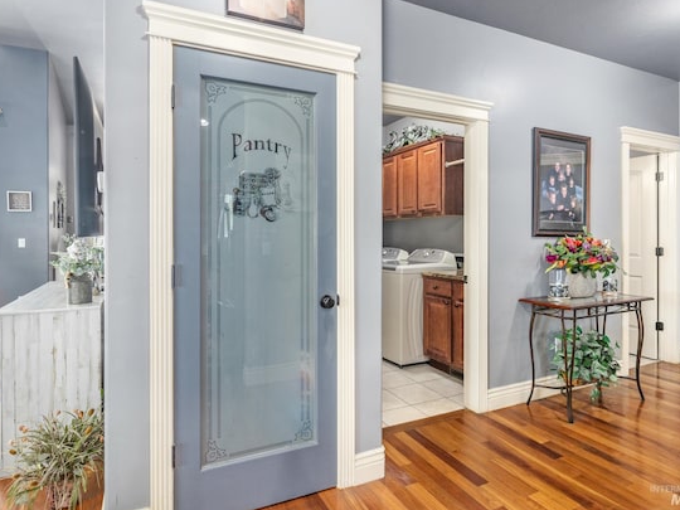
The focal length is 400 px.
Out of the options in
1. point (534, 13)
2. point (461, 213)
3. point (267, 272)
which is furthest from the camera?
point (461, 213)

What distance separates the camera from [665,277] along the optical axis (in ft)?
13.8

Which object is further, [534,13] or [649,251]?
[649,251]

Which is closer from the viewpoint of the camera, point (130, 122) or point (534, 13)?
point (130, 122)

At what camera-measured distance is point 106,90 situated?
5.21 ft

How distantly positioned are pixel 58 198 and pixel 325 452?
560cm

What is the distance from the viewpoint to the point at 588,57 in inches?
138

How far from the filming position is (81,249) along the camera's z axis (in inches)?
86.5

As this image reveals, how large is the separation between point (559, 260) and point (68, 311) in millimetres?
3232

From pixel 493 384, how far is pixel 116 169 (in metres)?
2.83

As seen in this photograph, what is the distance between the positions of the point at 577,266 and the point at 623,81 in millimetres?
1935

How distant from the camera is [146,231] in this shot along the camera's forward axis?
5.39 ft

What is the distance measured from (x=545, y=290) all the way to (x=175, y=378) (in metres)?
2.90

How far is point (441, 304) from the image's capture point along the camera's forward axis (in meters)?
3.82

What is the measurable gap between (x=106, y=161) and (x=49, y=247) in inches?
169

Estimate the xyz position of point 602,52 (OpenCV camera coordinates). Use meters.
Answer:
(2.18, -1.69, 3.45)

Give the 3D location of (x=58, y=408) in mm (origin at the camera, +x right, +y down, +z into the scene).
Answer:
(-1455, 793, 2033)

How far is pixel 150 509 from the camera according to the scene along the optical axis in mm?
1648

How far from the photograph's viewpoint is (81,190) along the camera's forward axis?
2.01m

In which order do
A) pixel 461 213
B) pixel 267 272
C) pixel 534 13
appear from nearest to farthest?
1. pixel 267 272
2. pixel 534 13
3. pixel 461 213

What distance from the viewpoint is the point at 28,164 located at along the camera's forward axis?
4.71 meters

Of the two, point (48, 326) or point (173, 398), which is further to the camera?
point (48, 326)

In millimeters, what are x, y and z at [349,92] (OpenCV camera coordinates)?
(44, -816, 2032)
